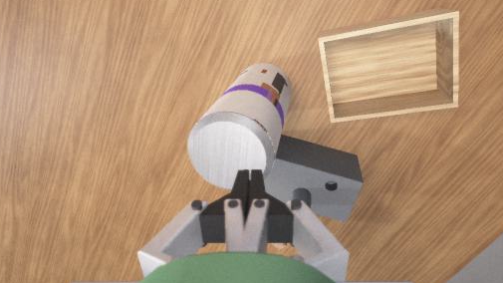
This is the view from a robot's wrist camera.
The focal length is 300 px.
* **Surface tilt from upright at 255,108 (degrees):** 0°
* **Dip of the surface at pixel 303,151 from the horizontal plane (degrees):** 90°
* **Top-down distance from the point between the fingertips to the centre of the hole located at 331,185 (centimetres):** 8.7 cm
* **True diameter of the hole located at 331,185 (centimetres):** 1.1 cm
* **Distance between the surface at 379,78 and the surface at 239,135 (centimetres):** 16.3 cm
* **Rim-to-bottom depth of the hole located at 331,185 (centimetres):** 1.0 cm
